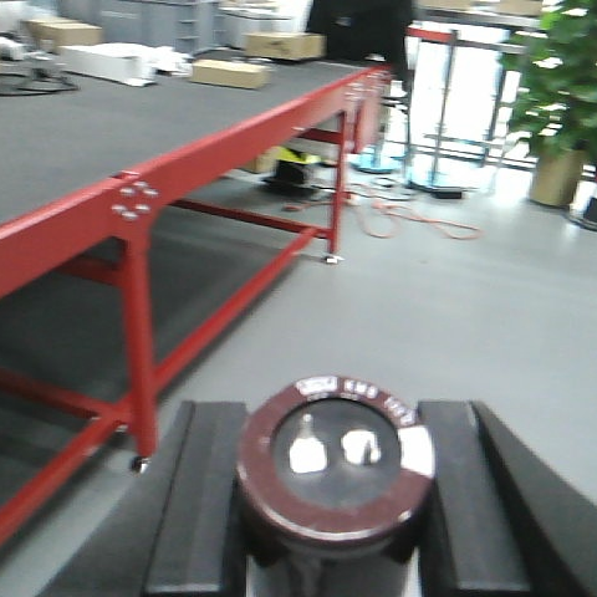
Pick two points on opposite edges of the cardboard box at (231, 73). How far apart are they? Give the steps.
Physical span ≈ 22.0 cm
Opposite edges: (193, 70), (269, 77)
Span in pixels = sqrt((269 - 193)^2 + (77 - 70)^2) = 76 px
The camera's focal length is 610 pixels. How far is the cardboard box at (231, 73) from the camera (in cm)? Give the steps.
Distance from the camera = focal length * physical span / span in pixels = 610 * 22.0 / 76 = 176.6 cm
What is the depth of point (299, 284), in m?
2.35
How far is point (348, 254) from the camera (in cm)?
259.5
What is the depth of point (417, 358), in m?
2.00
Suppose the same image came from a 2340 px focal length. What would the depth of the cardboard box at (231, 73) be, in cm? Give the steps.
Distance from the camera = focal length * physical span / span in pixels = 2340 * 22.0 / 76 = 677.4 cm
